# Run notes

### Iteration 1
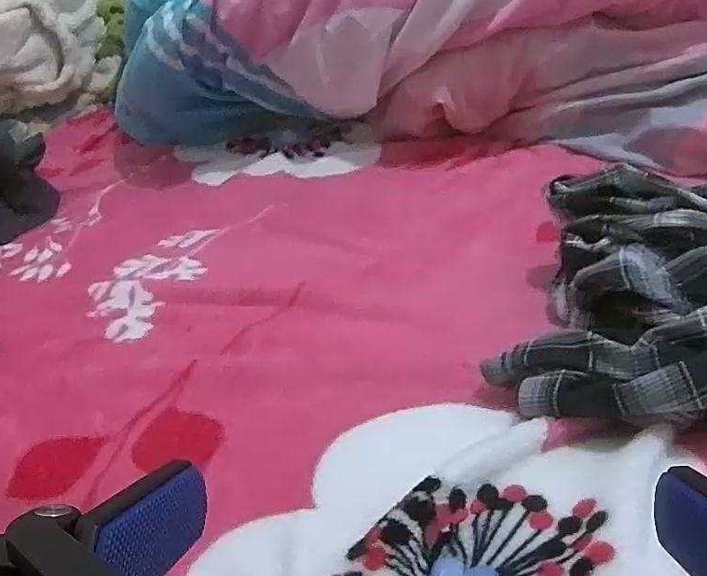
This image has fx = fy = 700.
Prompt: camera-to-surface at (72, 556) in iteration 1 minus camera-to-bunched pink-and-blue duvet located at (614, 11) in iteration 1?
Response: -48.7 centimetres

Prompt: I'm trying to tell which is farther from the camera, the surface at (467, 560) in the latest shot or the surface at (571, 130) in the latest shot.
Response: the surface at (571, 130) in the latest shot


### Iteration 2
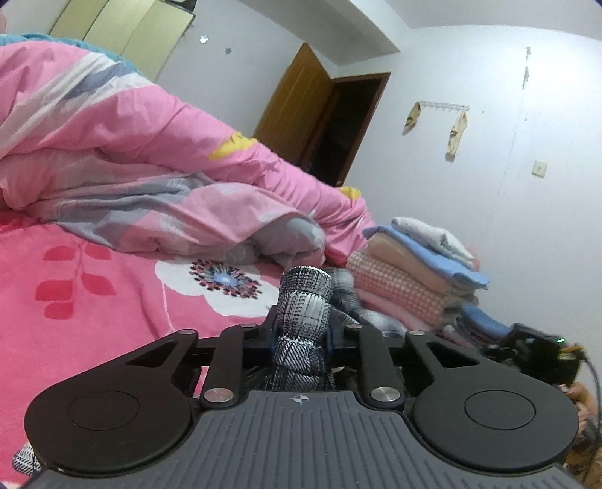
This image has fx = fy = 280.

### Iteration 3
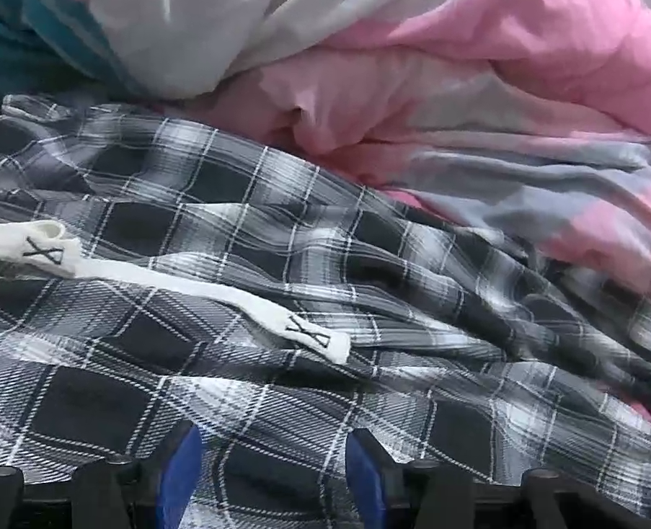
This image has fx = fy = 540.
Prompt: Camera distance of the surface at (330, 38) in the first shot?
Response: 59.6 centimetres

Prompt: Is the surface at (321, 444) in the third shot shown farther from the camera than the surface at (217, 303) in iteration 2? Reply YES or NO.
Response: NO

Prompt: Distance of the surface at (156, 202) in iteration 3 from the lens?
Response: 26.4 centimetres

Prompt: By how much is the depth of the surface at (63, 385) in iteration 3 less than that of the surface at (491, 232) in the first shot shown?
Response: 35.5 centimetres

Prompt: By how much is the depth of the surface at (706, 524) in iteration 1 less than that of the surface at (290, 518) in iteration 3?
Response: 2.9 centimetres

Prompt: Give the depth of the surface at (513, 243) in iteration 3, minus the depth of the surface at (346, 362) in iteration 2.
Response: 28.6 centimetres

